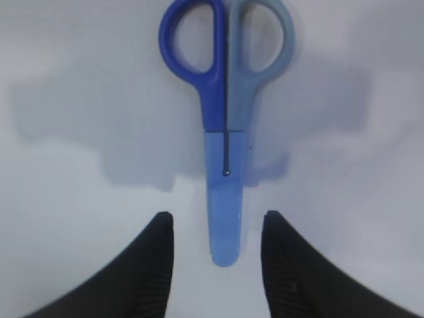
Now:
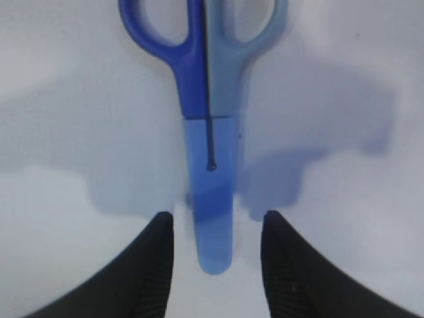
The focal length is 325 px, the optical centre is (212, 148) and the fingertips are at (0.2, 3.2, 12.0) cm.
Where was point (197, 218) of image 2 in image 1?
[211, 216]
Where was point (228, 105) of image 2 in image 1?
[242, 122]
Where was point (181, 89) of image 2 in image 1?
[205, 108]
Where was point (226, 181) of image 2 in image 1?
[237, 186]
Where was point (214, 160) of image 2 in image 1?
[228, 167]
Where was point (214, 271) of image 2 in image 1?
[223, 263]
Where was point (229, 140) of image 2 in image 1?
[242, 151]
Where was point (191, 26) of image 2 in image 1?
[216, 59]
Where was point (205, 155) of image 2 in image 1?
[221, 163]
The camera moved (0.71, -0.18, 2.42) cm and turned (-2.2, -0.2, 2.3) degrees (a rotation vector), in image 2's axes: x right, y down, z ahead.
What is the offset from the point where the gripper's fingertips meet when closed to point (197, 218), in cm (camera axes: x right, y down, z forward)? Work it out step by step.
Same point in image 1: (211, 216)
Lens distortion: small
Corrected for the turn = (211, 216) rotated by (2.2, 0.2, -2.3) degrees = (215, 203)
Shift in x = 215 - 197 = 18 px
Pixels from centre = 215 - 212 = 3 px
Depth = (focal length * move right - pixels from centre * move ahead) / shift = (325 * 0.71 - 3 * 2.42) / 18 = (230.75 - 7.26) / 18 = 223.49 / 18 = 12.4 cm
Right of the camera = (x - centre x) * depth / focal length = (197 - 212) * 12.4 / 325 = -0.6 cm
Down from the camera = (y - centre y) * depth / focal length = (218 - 148) * 12.4 / 325 = 2.7 cm
From the fingertips = (right, down, depth) - fingertips = (-0.6, 2.7, 12.4) - (0.2, 3.2, 12.0) = (-0.8, -0.5, 0.4) cm
Between the fingers? maybe
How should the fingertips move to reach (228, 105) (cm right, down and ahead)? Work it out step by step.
Same point in image 1: (242, 122)
Lens distortion: small
Corrected for the turn = (242, 122) rotated by (2.2, 0.2, -2.3) degrees = (242, 108)
Shift in x = 242 - 228 = 14 px
Pixels from centre = 242 - 212 = 30 px
Depth = (focal length * move right - pixels from centre * move ahead) / shift = (325 * 0.71 - 30 * 2.42) / 14 = (230.75 - 72.6) / 14 = 158.15 / 14 = 11.3 cm
Right of the camera = (x - centre x) * depth / focal length = (228 - 212) * 11.3 / 325 = 0.6 cm
Down from the camera = (y - centre y) * depth / focal length = (105 - 148) * 11.3 / 325 = -1.5 cm
From the fingertips = (right, down, depth) - fingertips = (0.6, -1.5, 11.3) - (0.2, 3.2, 12.0) = (0.4, -4.7, -0.7) cm
Between the fingers? no
